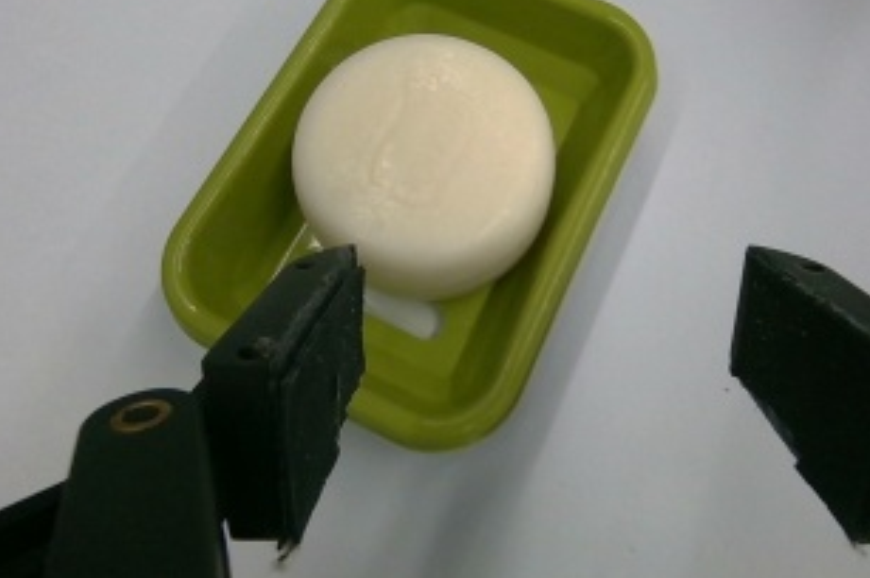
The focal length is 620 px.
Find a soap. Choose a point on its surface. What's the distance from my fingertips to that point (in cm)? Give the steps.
Where the fingertips would meet: at (548, 290), depth ≈ 11.4 cm
Soap: at (423, 157), depth ≈ 14.3 cm
Forward = object depth - fingertip depth = 14.3 - 11.4 = 2.9 cm
Right of the fingertips ≈ -2.6 cm
Down from the fingertips ≈ -2.9 cm
Straight-line distance = √(forward² + right² + down²) = √(2.9² + (-2.6)² + (-2.9)²) = 4.9 cm
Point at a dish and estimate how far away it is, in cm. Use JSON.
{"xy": [605, 123], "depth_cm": 17.2}
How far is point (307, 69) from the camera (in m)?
0.168
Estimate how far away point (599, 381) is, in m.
0.180
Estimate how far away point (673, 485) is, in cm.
17.2
